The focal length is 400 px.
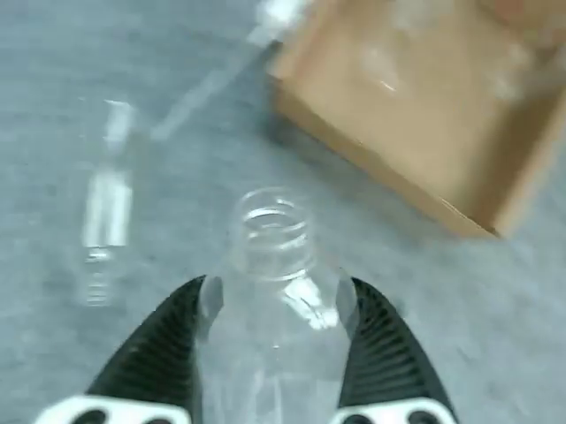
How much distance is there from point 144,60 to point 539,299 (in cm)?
29.1

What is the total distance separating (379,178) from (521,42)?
13.8 cm

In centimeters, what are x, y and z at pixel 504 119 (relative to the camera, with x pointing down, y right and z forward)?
(-6.2, 14.1, 26.7)

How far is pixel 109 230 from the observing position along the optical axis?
23.6 cm

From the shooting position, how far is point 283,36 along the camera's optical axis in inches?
10.32

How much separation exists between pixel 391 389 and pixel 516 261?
0.21m

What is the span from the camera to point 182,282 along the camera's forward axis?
0.776 feet

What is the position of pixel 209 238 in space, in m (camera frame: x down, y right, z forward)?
(0.016, -0.051, 0.241)

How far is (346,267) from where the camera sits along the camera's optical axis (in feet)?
0.81

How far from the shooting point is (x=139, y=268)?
235mm

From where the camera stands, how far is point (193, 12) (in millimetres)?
259

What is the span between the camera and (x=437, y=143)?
260mm

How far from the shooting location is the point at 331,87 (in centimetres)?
25.9

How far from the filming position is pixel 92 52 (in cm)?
24.9

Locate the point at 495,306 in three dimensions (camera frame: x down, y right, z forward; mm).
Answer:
(59, 127, 251)

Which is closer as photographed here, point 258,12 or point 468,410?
point 468,410

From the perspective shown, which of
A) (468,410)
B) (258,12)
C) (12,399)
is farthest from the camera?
(258,12)

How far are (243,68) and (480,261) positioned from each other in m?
0.20

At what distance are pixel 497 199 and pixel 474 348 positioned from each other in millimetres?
92

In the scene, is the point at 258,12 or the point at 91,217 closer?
the point at 91,217

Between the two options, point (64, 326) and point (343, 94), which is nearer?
point (64, 326)

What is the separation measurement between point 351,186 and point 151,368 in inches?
7.45

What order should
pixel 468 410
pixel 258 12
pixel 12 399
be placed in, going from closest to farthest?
pixel 12 399 → pixel 468 410 → pixel 258 12
